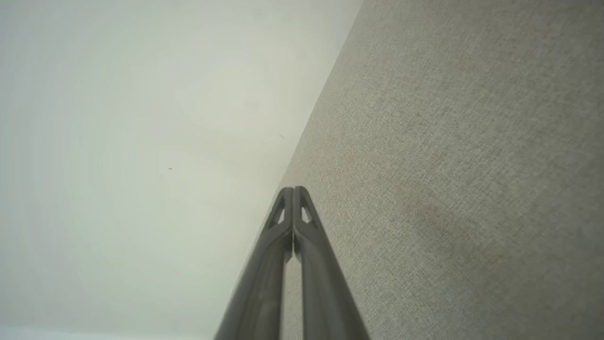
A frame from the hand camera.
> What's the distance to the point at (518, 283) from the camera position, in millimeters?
107 millimeters.
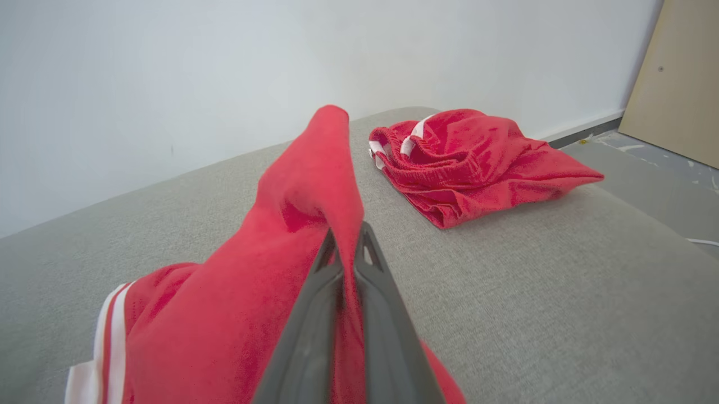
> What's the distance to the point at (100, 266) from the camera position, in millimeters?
252 millimeters.
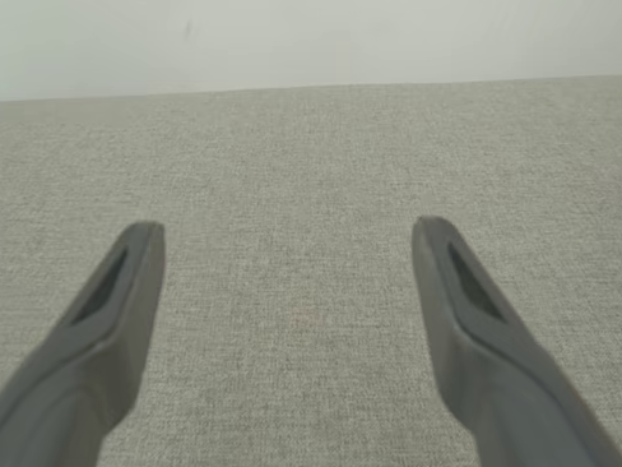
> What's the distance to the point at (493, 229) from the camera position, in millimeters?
275 millimeters.
